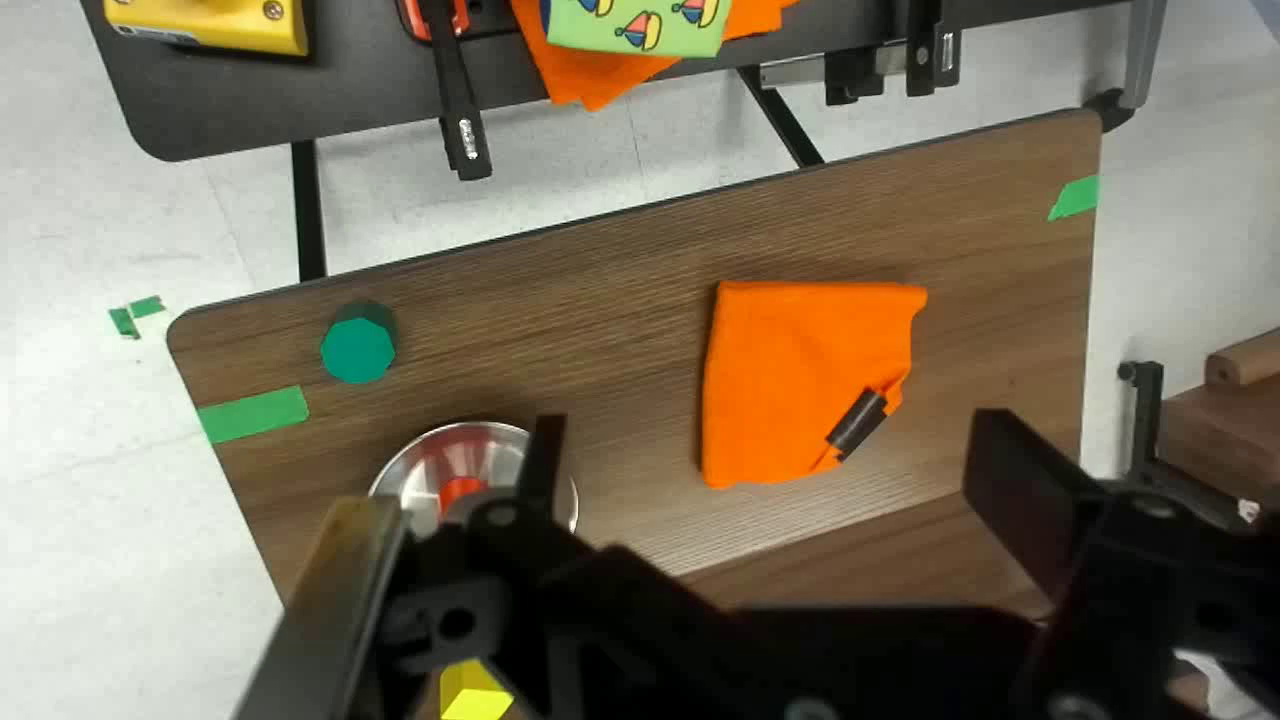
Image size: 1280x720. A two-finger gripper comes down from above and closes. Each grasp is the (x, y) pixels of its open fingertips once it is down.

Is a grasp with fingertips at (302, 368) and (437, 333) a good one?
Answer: Yes

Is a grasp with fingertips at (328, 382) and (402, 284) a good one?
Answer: Yes

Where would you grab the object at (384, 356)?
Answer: [[312, 317], [413, 348]]

